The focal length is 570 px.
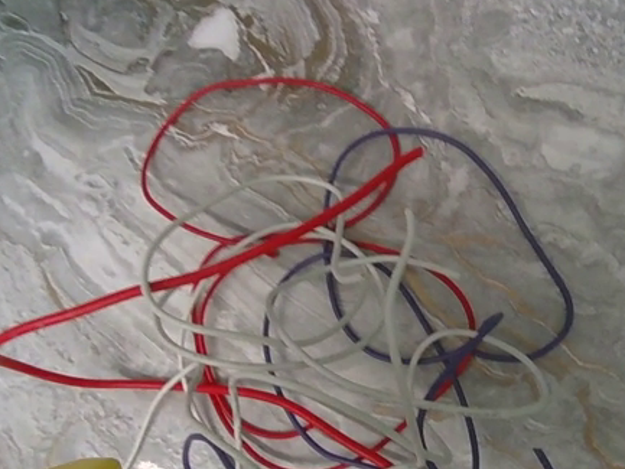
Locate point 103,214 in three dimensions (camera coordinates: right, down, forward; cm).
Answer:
(-7.6, -0.7, 21.5)

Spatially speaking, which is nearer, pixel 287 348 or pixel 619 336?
pixel 619 336

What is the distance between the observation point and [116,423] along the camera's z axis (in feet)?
0.646

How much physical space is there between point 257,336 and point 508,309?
0.080 m

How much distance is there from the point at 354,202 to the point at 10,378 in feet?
0.474

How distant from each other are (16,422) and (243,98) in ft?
0.467

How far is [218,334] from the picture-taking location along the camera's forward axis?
0.616ft

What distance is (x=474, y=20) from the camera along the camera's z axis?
180 millimetres

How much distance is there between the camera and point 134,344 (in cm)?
20.0

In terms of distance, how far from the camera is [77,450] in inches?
7.89

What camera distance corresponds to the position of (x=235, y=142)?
201mm

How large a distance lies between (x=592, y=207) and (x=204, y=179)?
0.419 feet

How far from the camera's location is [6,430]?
0.212 m

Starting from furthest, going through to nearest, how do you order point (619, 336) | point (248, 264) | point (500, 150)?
point (248, 264)
point (500, 150)
point (619, 336)

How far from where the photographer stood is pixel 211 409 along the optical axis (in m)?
0.186

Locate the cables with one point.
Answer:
(341, 354)

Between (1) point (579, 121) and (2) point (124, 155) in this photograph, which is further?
(2) point (124, 155)

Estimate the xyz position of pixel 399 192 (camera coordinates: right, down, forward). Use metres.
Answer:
(0.028, -0.013, 0.178)
